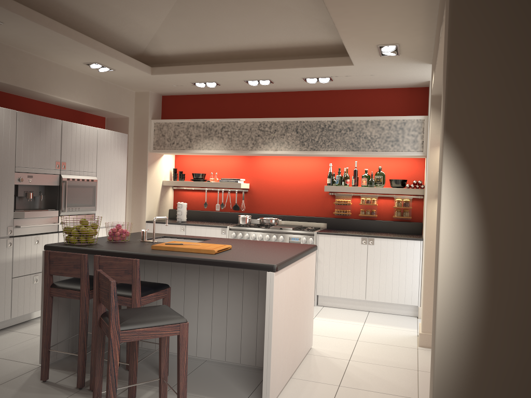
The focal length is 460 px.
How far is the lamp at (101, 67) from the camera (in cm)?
568.3
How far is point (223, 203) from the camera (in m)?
7.496
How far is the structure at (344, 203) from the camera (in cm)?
685.2
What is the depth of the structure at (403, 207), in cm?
658.6
